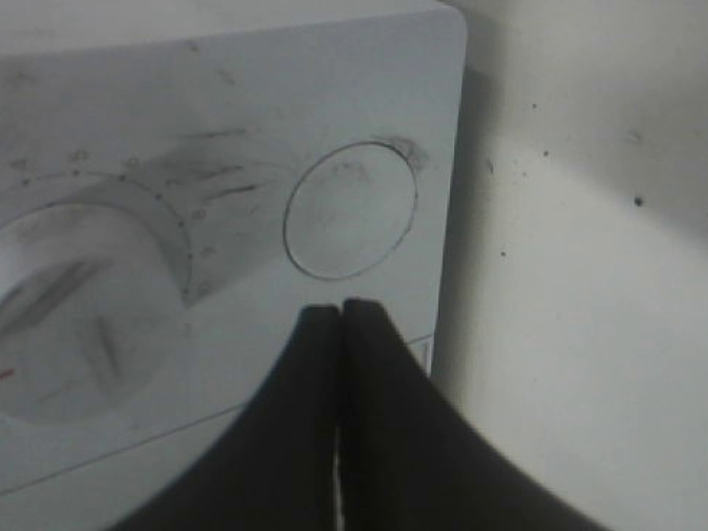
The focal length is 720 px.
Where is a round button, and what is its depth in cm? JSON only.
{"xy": [352, 204], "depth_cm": 16.6}
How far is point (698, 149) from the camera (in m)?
0.14
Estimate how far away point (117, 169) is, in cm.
13.5
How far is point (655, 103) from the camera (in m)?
0.14
